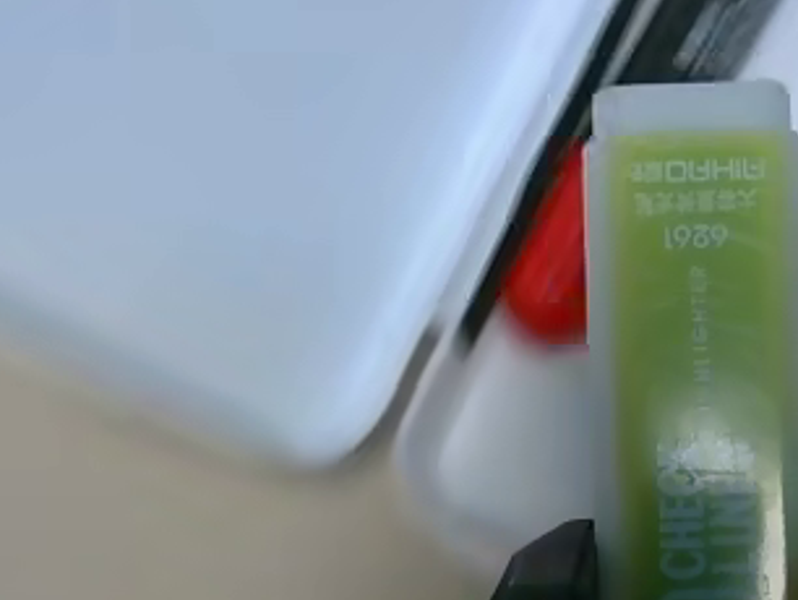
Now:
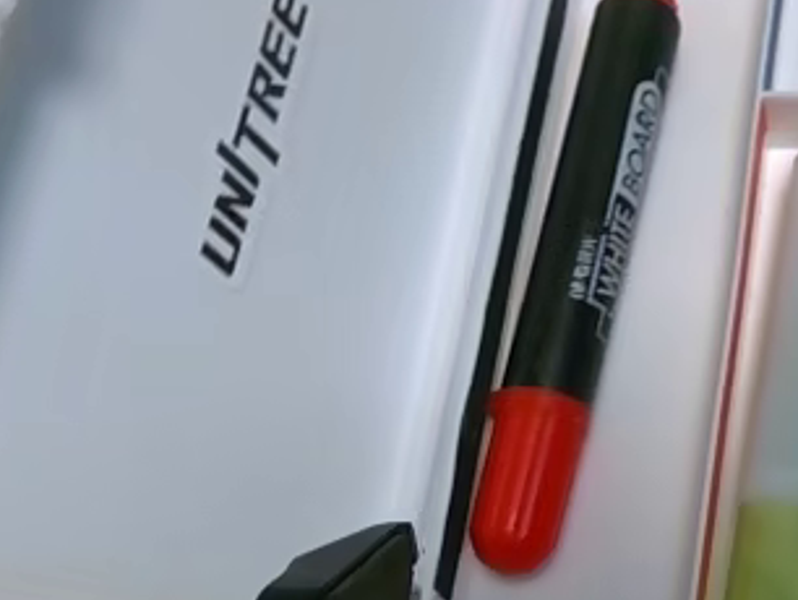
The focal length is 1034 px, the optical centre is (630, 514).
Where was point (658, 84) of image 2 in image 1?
out of view
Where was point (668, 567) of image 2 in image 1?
hidden
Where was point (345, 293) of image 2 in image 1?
out of view
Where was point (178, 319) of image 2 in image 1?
out of view
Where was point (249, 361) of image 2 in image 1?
[316, 24]
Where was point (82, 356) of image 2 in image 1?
out of view
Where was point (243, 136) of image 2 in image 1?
out of view
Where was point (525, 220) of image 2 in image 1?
out of view
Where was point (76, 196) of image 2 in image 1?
out of view
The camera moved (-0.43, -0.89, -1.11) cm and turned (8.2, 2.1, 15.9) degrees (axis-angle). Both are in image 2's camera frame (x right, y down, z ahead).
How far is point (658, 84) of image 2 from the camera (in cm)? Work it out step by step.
In image 1: out of view, so can't triangulate
Depth by eye: about 20.6 cm
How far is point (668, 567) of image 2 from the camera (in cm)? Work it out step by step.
In image 1: hidden, so can't triangulate
Depth by eye: about 18.4 cm
